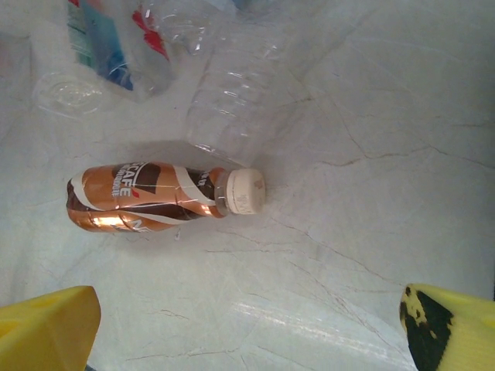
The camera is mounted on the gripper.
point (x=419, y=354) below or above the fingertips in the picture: below
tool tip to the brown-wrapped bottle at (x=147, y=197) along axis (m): 0.13
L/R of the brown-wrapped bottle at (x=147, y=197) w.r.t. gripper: left
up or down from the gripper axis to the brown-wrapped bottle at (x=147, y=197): down
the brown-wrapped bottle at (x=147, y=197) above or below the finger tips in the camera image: above
